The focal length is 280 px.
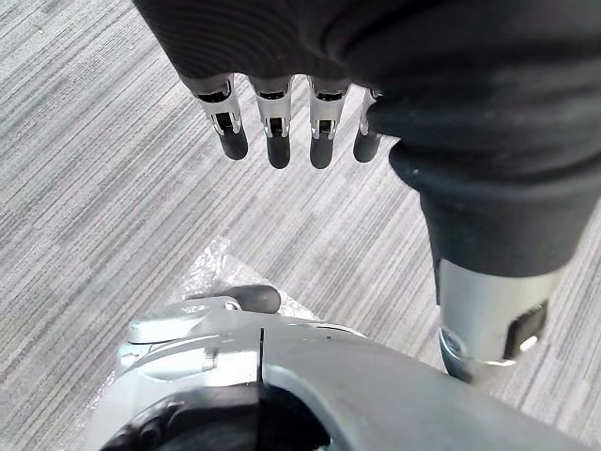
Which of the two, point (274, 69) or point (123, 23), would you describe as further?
point (123, 23)

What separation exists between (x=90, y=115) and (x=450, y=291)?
2.187 ft

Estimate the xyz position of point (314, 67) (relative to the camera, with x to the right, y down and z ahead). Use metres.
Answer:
(0.002, -0.050, 0.086)

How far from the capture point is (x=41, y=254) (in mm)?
475

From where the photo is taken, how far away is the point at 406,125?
0.199 feet

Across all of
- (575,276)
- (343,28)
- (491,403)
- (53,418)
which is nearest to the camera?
(343,28)

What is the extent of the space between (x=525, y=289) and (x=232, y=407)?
0.320 feet

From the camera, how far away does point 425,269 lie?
0.58m

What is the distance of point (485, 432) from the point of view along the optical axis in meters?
0.07

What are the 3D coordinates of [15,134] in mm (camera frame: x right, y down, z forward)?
(-516, -175, 496)

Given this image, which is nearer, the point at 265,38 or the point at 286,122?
the point at 265,38

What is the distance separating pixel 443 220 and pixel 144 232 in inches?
21.53

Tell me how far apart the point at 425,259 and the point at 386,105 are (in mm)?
578

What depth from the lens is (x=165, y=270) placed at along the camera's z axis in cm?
50.4

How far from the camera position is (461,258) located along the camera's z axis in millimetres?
68

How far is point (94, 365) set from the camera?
0.46m

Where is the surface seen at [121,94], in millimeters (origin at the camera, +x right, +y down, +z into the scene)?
(-351, -263, 536)

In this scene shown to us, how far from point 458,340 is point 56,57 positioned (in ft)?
2.52

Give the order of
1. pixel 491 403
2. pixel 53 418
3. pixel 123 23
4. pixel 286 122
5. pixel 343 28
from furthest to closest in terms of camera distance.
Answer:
1. pixel 123 23
2. pixel 53 418
3. pixel 286 122
4. pixel 491 403
5. pixel 343 28

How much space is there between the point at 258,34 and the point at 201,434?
12.6 cm

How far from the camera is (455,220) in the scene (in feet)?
0.21

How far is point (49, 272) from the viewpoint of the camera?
473 mm

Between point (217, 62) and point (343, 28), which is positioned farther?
point (217, 62)
